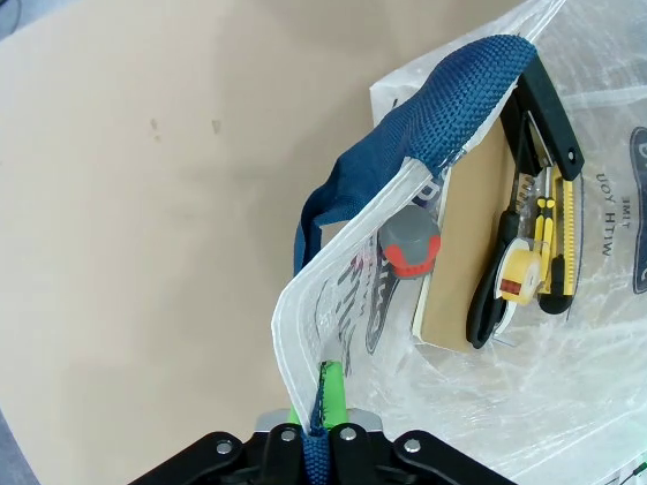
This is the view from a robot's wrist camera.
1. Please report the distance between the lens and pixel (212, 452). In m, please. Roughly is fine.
0.09 meters
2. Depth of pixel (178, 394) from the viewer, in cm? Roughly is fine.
37 centimeters
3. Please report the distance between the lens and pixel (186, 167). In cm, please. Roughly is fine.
35 centimeters
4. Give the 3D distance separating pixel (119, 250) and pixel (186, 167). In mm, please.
98 millimeters
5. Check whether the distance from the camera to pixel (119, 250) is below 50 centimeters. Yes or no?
yes
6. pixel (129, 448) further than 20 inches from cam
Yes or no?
no
